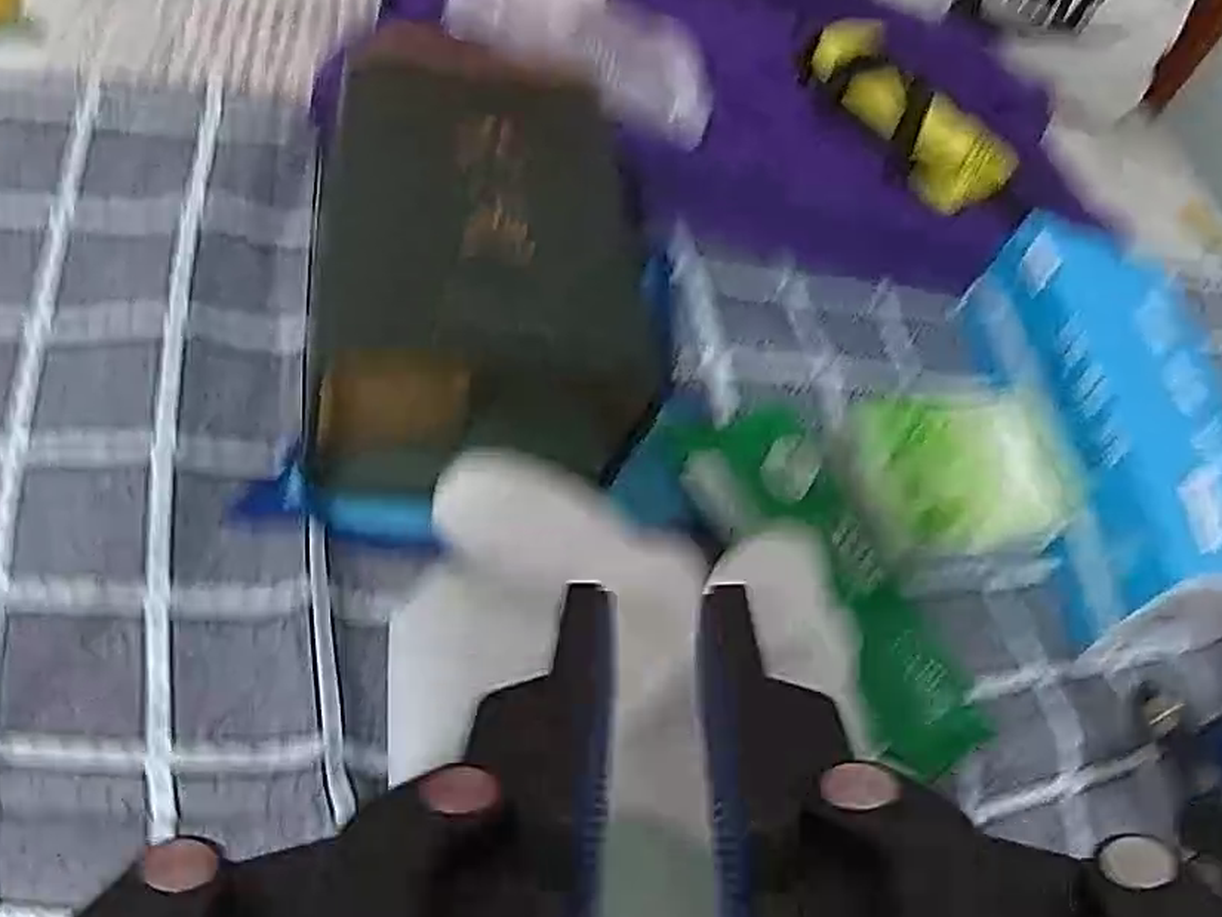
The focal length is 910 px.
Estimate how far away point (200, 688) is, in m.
0.180
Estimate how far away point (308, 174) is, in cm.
27.8
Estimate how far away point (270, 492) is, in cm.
21.7
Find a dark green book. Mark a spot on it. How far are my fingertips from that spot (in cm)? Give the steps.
Where the fingertips would meet: pixel (649, 619), depth ≈ 13.1 cm
Dark green book: pixel (482, 311), depth ≈ 20.1 cm
Ahead = object depth - fingertip depth = 20.1 - 13.1 = 7.0 cm
Right of the fingertips ≈ -3.7 cm
Down from the fingertips ≈ -5.0 cm
Distance = sqrt(ahead^2 + right^2 + down^2) = sqrt(7.0^2 + (-3.7)^2 + (-5.0)^2) = 9.4 cm
